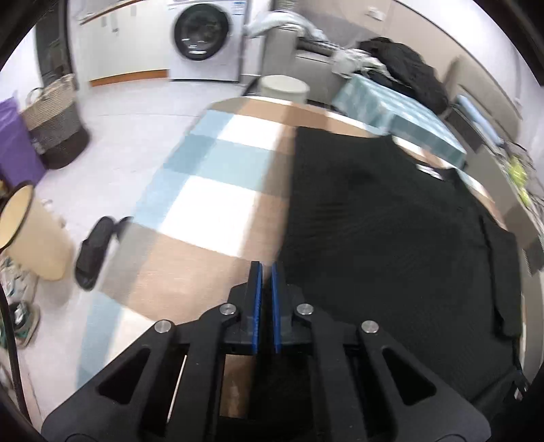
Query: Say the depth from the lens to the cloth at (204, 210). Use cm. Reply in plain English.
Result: The camera is separated from the cloth at (204, 210) by 17.2 centimetres.
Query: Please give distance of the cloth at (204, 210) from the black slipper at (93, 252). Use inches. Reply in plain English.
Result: Between the cloth at (204, 210) and the black slipper at (93, 252), the distance is 27.7 inches.
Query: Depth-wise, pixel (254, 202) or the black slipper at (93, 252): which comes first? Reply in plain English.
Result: Between pixel (254, 202) and the black slipper at (93, 252), the one more in the foreground is pixel (254, 202).
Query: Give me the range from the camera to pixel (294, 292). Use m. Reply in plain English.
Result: Pixel (294, 292) appears at a camera distance of 0.094 metres.
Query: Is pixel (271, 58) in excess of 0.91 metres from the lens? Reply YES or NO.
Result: YES
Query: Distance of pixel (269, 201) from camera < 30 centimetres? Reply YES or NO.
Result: YES
